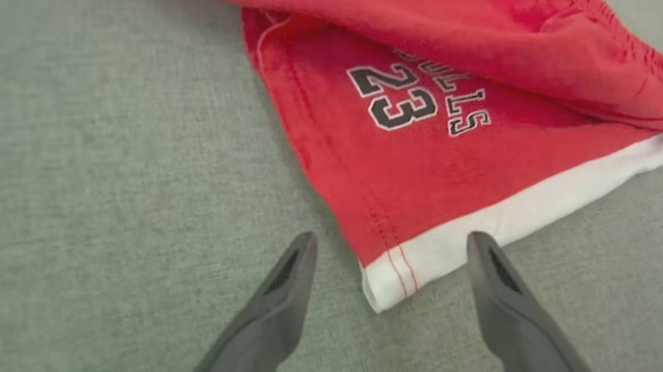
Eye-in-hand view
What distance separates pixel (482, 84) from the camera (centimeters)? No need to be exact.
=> 18 cm
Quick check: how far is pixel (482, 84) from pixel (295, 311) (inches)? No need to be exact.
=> 6 in
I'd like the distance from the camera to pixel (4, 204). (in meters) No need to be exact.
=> 0.12 m
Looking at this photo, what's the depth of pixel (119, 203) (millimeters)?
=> 129 mm
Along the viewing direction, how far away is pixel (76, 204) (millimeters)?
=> 126 mm
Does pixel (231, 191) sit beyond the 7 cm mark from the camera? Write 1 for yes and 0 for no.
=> 1
